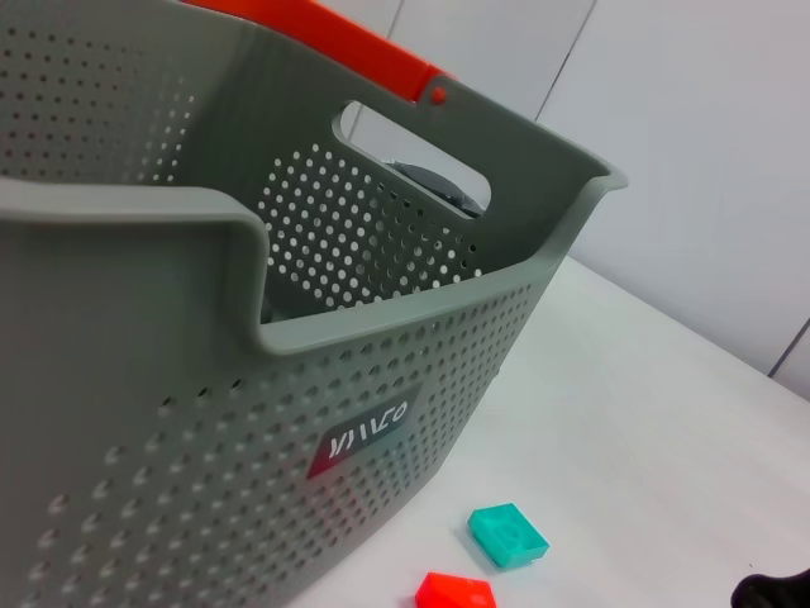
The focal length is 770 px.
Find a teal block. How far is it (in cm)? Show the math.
Pixel: (510, 541)
Endpoints: (482, 509), (528, 561)
Span in pixels = sqrt((528 - 482)^2 + (561 - 509)^2) = 69 px
Actual span: about 3.5 cm
Distance = focal length * actual span / span in pixels = 770 * 3.5 / 69 = 39.1 cm
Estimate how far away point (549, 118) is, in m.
0.946
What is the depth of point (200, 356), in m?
0.168
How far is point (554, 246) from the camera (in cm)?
32.3
